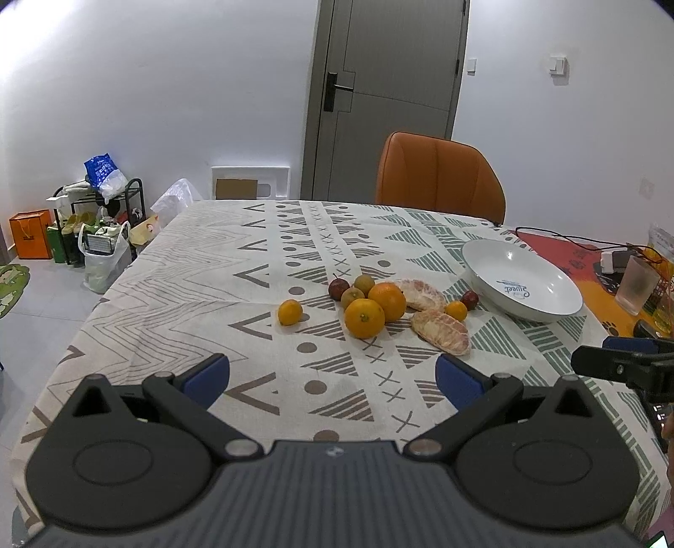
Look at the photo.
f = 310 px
is the small orange at column 363, row 316 over 2cm wide
Yes

distance from camera to the patterned cloth? Measure in centimeters. Number only.
34.4

which is nearer, the peeled citrus segment at column 434, row 326 or the white plate
peeled citrus segment

Depth of the small orange at column 363, row 316 from the viewer? Measure in centimeters. Number only.
29.5

